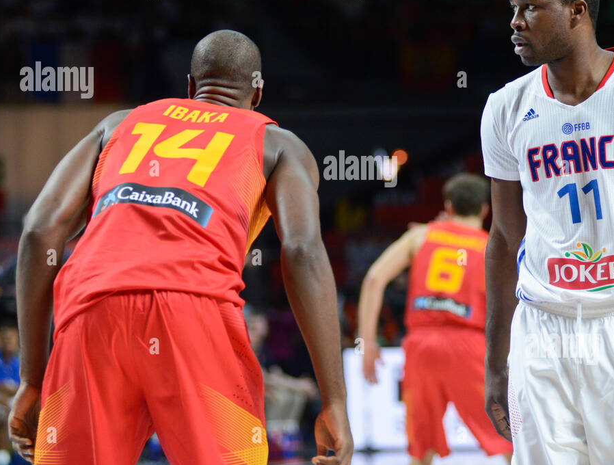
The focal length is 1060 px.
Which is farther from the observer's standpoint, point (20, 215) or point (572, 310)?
point (20, 215)

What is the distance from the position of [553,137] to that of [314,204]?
0.75 m

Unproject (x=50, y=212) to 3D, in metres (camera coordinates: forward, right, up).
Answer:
(2.98, -0.71, 0.06)

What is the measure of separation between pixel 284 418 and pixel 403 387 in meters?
3.31

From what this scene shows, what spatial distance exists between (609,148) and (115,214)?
4.61 ft

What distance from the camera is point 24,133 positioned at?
15.1 meters

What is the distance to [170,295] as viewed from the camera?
2.76 meters

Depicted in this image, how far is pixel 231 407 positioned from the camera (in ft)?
9.17

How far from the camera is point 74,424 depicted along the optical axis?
9.11 ft

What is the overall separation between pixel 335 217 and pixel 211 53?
1250cm

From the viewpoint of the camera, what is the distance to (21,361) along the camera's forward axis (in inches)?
120

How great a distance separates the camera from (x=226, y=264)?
2921 millimetres

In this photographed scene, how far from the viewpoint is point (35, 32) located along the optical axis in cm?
1511

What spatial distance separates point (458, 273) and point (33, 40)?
410 inches

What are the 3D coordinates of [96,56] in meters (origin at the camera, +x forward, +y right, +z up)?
(15.27, -3.01, 2.53)

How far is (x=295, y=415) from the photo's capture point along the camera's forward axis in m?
9.72

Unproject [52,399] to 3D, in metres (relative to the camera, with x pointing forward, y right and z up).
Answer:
(2.80, -0.66, -0.43)

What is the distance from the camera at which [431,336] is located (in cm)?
632

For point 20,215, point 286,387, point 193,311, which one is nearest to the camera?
point 193,311

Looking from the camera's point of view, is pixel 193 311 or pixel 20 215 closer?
pixel 193 311

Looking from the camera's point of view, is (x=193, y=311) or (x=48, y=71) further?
(x=48, y=71)

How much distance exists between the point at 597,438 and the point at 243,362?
3.28 ft

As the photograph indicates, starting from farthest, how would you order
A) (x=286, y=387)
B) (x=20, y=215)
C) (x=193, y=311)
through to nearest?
(x=20, y=215) → (x=286, y=387) → (x=193, y=311)
